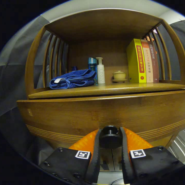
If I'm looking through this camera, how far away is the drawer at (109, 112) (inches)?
Approximately 6.3 inches

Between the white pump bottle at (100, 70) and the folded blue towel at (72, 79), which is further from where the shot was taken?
The white pump bottle

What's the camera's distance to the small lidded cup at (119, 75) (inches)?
Approximately 17.6 inches

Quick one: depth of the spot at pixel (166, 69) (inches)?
Approximately 10.8 inches

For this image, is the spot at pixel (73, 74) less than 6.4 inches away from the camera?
No

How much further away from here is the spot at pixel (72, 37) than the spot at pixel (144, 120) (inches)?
Approximately 11.7 inches

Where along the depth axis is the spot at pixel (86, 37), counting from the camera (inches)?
Approximately 18.6 inches

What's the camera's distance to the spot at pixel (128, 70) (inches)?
Approximately 19.5 inches

